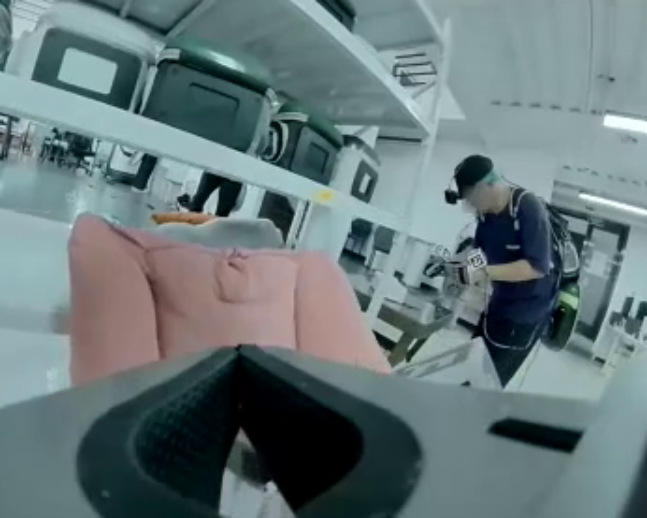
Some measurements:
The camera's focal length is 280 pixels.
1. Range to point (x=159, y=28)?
Close to 654 millimetres.
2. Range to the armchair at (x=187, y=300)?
Close to 392 millimetres.
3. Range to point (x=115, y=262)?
Close to 284 millimetres.
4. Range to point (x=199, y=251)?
Close to 443 millimetres.
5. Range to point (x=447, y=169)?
Close to 4323 millimetres.
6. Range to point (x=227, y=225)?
Close to 1220 millimetres.
